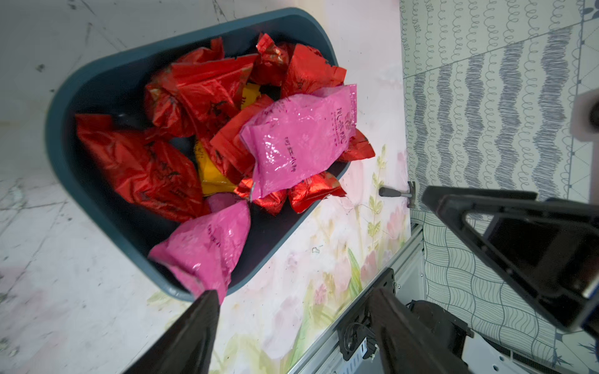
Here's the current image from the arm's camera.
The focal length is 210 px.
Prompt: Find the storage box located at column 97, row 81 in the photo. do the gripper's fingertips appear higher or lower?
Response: The gripper's fingertips are lower in the photo.

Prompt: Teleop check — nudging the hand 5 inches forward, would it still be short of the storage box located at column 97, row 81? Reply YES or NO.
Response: NO.

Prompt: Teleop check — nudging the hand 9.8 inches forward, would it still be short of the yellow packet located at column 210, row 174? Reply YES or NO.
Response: NO.

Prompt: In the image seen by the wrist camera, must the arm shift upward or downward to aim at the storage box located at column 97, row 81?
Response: For the fingers to point right at the storage box located at column 97, row 81, the wrist-cam view says move up.

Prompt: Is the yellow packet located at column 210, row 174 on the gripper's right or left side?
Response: Measured against the claw, the yellow packet located at column 210, row 174 lies left.

